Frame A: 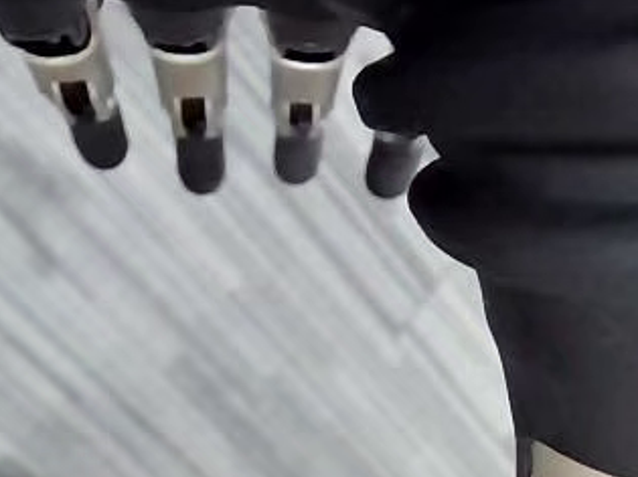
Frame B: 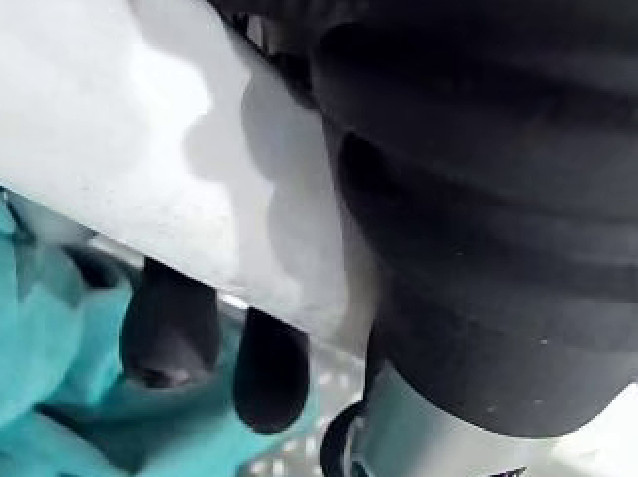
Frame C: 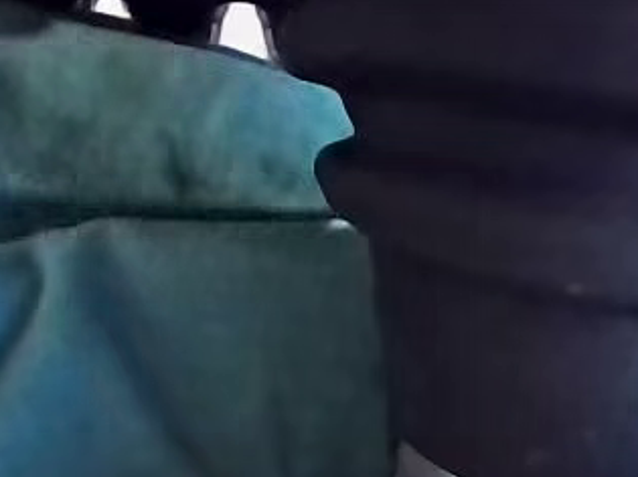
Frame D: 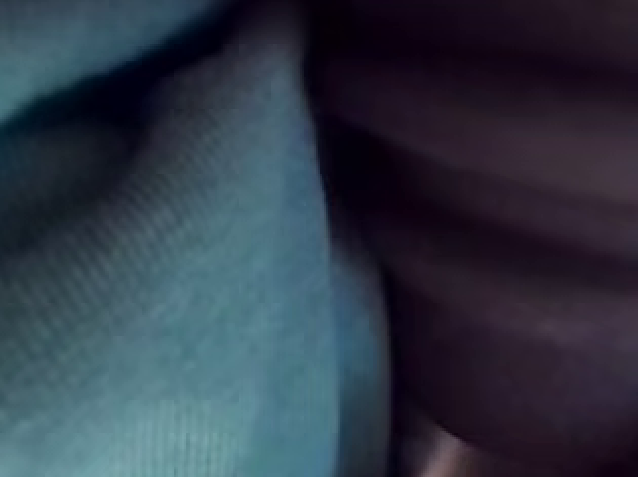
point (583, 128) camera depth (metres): 0.06
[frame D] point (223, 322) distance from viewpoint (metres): 0.05
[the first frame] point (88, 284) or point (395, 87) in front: point (395, 87)
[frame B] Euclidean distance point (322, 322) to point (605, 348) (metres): 0.04
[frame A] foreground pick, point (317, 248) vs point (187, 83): point (187, 83)
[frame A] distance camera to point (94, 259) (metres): 0.57
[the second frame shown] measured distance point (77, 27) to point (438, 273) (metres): 0.05
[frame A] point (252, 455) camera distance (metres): 0.63
